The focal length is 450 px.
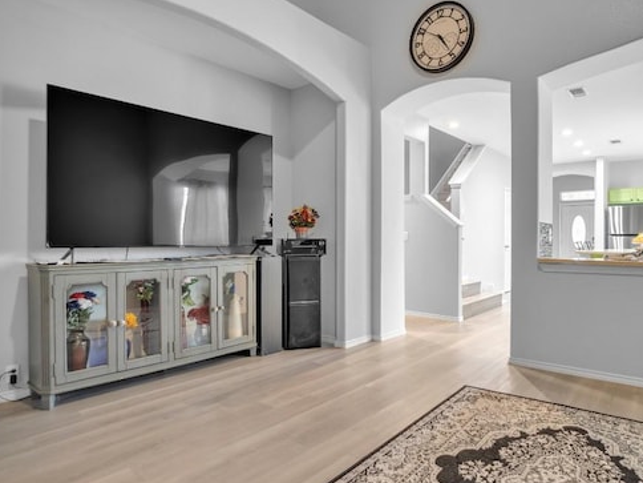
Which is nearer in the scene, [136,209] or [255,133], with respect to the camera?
[136,209]

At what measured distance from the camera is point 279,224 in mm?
4752

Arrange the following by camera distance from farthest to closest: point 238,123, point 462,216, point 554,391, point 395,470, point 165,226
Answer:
point 462,216
point 238,123
point 165,226
point 554,391
point 395,470

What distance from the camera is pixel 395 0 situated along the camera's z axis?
4.43 m

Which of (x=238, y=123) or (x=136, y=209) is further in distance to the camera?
(x=238, y=123)

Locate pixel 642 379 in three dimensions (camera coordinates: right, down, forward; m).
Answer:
(2.27, 0.98, 3.00)

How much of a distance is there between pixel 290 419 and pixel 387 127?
3116 millimetres

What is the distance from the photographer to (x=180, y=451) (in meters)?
2.28

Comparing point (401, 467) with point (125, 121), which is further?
point (125, 121)

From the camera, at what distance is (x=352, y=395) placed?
299 cm

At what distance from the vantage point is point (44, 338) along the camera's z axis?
2.90 meters

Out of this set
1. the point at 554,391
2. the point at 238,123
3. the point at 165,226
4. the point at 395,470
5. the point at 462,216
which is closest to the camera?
the point at 395,470

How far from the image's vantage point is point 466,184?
275 inches

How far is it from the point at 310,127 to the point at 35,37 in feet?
7.78

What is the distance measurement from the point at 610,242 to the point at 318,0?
6.74 metres

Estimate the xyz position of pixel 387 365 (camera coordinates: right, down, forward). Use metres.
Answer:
(0.55, 1.03, 3.68)

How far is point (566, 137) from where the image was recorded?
659cm

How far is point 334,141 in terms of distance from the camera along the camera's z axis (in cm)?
451

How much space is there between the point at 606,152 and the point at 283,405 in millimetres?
7423

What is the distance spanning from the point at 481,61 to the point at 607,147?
15.2 ft

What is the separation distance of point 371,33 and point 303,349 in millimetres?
3244

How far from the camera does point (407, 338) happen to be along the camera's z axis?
464 centimetres

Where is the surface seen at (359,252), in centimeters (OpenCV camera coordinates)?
(38, 11, 447)
